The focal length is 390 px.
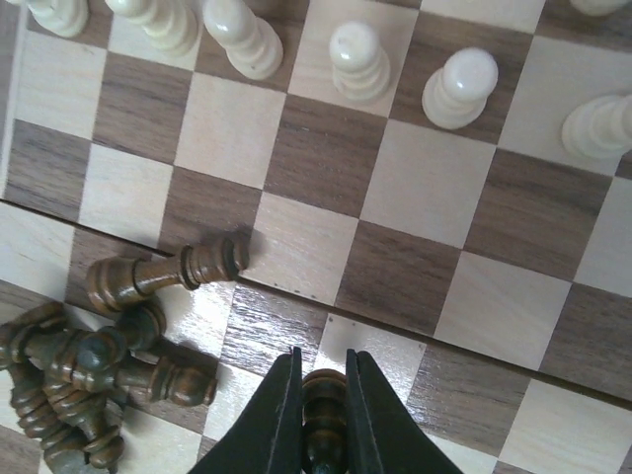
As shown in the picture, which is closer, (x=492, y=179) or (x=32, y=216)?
(x=492, y=179)

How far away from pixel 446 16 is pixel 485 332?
3.49 inches

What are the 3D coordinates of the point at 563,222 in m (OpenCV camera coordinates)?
(0.068, -0.004, 0.104)

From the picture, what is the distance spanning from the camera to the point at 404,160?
0.110 metres

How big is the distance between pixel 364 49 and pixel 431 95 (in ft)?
0.082

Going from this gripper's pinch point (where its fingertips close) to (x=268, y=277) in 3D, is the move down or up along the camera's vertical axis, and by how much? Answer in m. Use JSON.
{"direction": "up", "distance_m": 0.021}

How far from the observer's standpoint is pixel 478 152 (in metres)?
0.106

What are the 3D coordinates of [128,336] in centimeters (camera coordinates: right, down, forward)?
(-5.6, 3.0, 11.8)

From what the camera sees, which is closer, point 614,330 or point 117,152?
point 614,330

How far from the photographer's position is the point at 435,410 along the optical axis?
117mm

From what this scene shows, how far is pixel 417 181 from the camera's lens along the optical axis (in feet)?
0.360

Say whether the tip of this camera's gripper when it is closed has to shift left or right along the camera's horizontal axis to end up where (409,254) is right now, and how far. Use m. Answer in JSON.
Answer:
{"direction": "right", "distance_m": 0.026}

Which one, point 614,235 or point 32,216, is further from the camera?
point 32,216

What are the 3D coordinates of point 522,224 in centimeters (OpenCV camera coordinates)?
(5.8, -0.4, 10.6)

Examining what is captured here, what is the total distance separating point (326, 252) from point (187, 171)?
0.167 ft

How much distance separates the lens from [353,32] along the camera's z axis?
0.083 metres

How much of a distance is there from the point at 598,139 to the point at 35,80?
0.168m

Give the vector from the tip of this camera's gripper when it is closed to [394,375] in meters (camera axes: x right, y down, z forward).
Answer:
(0.022, 0.009, 0.023)

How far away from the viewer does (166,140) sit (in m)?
0.122

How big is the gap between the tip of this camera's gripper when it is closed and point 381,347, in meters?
0.029

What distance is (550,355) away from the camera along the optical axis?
10.9 cm

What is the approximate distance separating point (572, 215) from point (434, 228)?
36 millimetres

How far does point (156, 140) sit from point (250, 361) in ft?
0.255

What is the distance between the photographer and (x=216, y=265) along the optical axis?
11.1cm

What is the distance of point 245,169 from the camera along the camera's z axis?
119 mm
